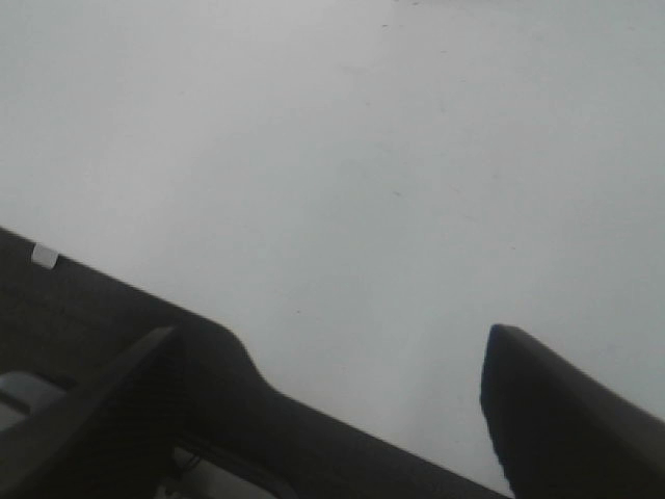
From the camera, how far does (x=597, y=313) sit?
0.355 meters

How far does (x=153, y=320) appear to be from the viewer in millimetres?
374

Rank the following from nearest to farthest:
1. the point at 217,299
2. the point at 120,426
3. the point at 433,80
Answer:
the point at 120,426 < the point at 217,299 < the point at 433,80

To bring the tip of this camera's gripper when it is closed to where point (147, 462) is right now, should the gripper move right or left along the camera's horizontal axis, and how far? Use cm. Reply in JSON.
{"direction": "left", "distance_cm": 3.5}

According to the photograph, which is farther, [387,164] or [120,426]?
[387,164]

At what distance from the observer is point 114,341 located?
38.1 centimetres

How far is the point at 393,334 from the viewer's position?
357mm

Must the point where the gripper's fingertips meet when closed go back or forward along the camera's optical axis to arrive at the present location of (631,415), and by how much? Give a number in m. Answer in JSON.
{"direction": "back", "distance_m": 0.040}

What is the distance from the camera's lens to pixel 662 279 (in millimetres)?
360

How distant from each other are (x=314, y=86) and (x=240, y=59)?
0.067 metres

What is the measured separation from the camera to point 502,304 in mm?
360

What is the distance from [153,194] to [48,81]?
5.58 inches

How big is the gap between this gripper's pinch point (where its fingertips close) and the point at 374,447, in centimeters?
25.0

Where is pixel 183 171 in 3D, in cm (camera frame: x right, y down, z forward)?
(-11.6, -4.5, 40.3)

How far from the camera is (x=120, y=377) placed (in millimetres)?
92

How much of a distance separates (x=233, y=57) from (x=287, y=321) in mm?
225

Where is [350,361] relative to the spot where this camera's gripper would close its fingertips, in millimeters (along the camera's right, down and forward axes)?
(12, 58, 233)

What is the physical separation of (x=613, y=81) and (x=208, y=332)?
1.189 ft

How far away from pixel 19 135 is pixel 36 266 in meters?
0.110

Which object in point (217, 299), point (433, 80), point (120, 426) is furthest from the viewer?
point (433, 80)

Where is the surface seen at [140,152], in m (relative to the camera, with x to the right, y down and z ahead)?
(-0.151, -0.061, 0.410)

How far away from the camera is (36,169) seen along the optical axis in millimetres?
409

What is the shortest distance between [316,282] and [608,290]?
0.201m

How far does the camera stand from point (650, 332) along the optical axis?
1.147 ft

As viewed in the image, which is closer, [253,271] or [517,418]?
[517,418]

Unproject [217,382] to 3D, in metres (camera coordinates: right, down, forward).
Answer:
(-0.079, 0.106, 0.361)

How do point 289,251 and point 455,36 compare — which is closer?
point 289,251
